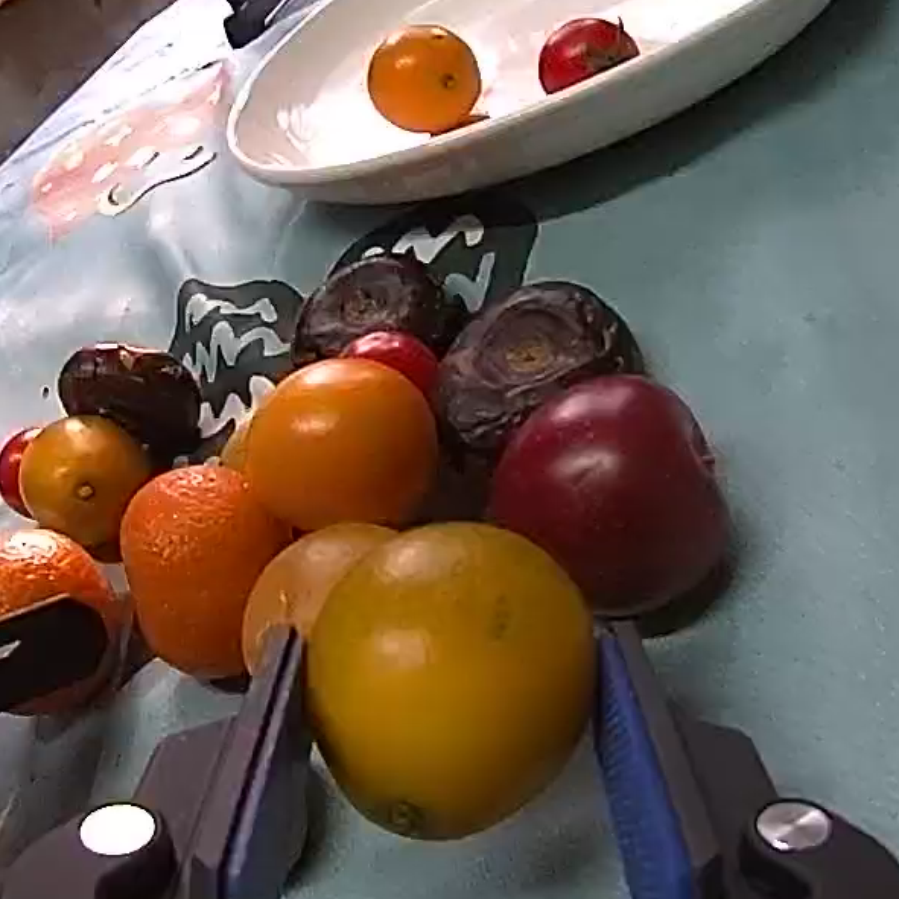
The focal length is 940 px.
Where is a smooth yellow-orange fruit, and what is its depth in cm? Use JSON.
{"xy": [451, 670], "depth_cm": 10.3}
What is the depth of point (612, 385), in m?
0.150
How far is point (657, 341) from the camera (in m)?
0.198
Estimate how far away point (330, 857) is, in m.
0.150
